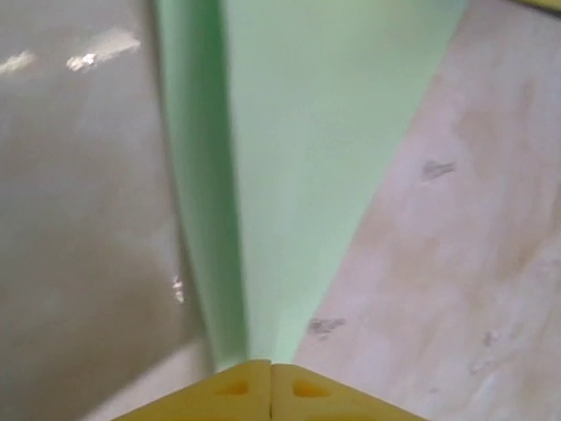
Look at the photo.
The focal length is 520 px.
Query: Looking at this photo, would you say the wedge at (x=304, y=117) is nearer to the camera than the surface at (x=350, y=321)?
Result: yes
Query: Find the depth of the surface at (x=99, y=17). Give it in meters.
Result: The camera is 0.083 m from the surface at (x=99, y=17).
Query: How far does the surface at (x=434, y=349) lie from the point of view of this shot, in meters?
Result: About 0.160 m from the camera.
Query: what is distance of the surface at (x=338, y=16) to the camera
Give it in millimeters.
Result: Looks like 112 mm.
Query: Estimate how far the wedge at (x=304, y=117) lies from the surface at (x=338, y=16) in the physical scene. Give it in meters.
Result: Roughly 0.024 m.
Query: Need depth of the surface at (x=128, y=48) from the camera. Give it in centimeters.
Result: Close to 8.7 cm.
